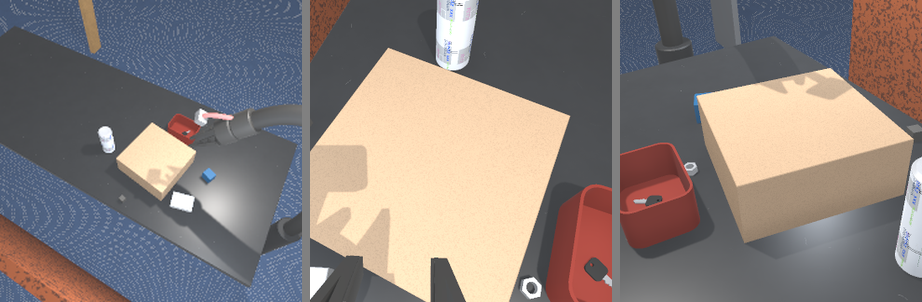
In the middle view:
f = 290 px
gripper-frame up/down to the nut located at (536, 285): Down by 160 mm
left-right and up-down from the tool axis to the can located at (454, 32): Right by 45 mm / up by 112 mm
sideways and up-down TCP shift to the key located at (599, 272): Right by 200 mm / down by 151 mm
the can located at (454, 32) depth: 393 mm
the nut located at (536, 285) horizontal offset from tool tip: Right by 127 mm
